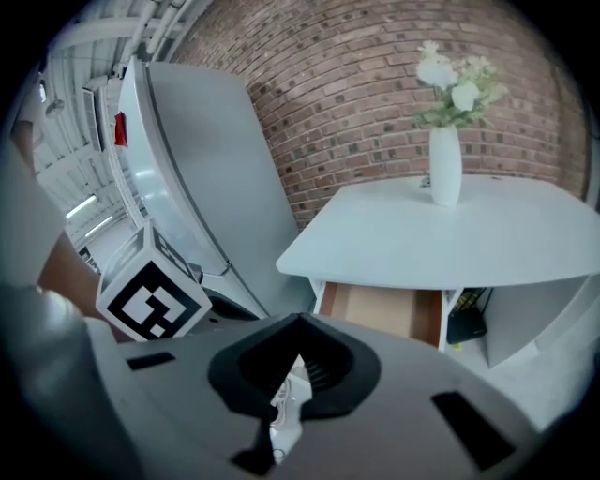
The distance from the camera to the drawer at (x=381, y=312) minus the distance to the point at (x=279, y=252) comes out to -38.7 centimeters.
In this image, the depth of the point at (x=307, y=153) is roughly 66.7 centimeters.
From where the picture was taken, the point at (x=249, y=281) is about 55.2 centimeters away.
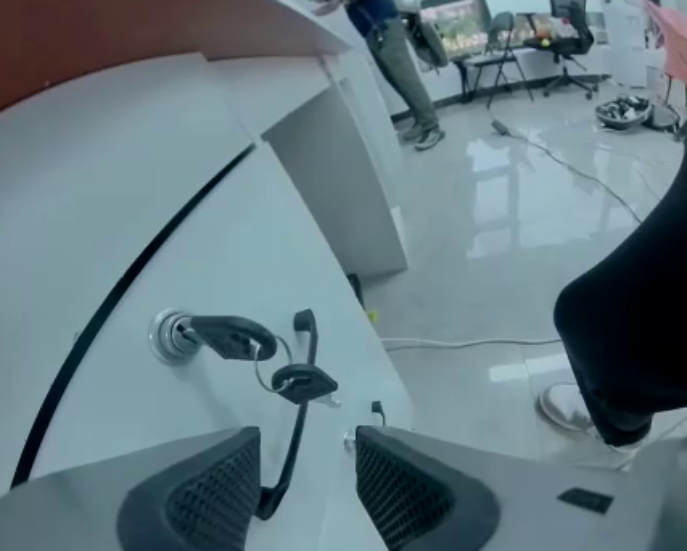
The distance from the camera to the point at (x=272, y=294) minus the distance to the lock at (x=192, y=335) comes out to 6.3 centimeters.
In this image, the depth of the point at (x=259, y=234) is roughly 14.1 centimeters.
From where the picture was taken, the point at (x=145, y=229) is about 7.5 centimeters away.
